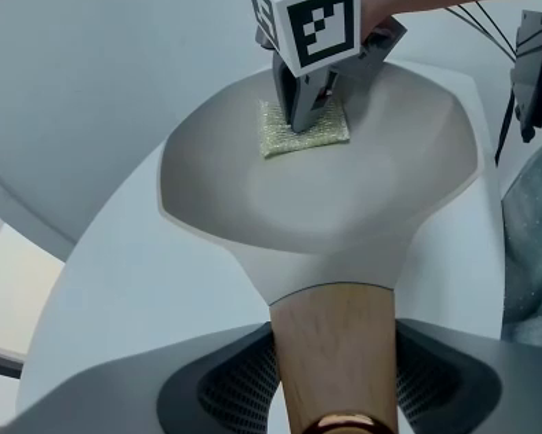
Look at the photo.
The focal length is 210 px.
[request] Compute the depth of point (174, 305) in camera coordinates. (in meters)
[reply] 0.236 meters
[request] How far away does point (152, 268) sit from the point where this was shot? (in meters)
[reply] 0.275 meters
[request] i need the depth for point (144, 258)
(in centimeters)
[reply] 28.9 centimeters
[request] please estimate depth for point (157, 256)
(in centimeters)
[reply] 28.4 centimeters
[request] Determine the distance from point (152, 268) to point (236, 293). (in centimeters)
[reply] 13.7 centimeters
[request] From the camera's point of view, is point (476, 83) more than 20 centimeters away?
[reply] yes
